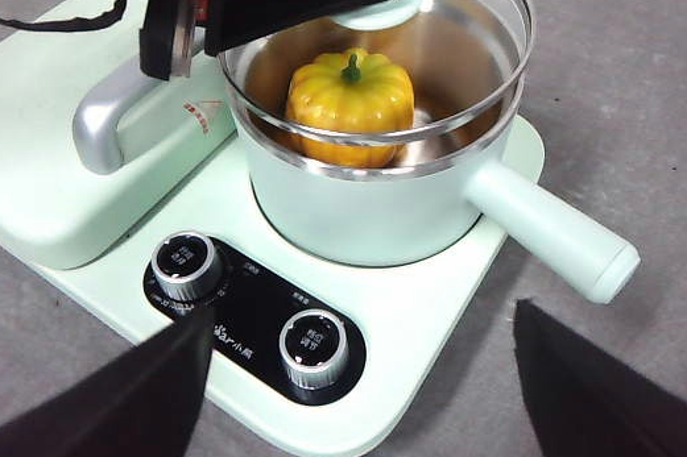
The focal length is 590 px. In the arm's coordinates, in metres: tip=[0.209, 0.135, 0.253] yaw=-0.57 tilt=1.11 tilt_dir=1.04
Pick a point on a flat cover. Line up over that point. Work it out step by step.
Flat cover: pixel (7, 156)
Going straight down, the gripper lands: below the picture
Gap right in the picture ≈ -0.213 m
Gap up in the picture ≈ 0.180 m
Picture right, in the arm's axes = (cos(yaw), sin(yaw)) = (cos(-0.57), sin(-0.57)) = (0.842, -0.540)
Picture up, in the arm's axes = (-sin(yaw), cos(yaw)) = (0.540, 0.842)
Move = gap right × picture right + gap up × picture up = -0.213 × (0.842, -0.540) + 0.180 × (0.540, 0.842) = (-0.082, 0.267) m
Target = tip + move = (0.209, 0.135) + (-0.082, 0.267) = (0.127, 0.402) m
Distance to move = √((-0.082)² + 0.267²) = 0.279 m
Lined up before moving (within 0.02 m)? 0.279 ≥ 0.02, so no
